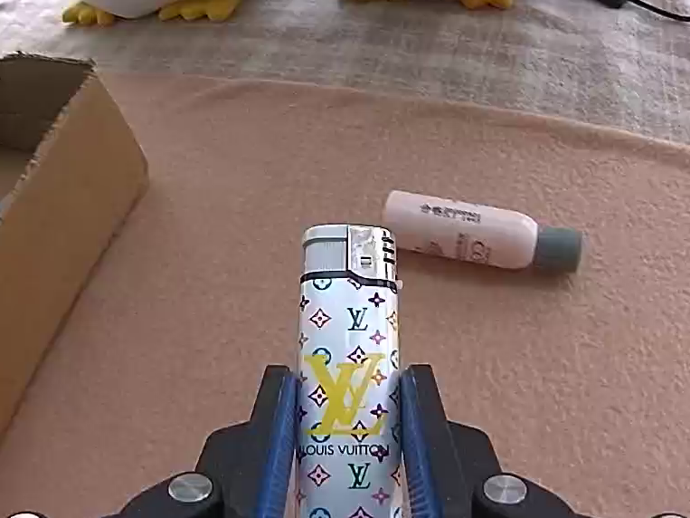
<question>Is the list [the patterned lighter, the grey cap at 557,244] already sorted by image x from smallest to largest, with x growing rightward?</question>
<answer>yes</answer>
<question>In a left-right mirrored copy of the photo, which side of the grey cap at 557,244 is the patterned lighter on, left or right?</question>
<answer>right</answer>
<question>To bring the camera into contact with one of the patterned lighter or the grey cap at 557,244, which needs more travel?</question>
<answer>the grey cap</answer>
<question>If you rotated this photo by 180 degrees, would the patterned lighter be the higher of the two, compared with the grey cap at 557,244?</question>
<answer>yes</answer>
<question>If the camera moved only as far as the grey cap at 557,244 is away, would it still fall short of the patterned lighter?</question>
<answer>no</answer>
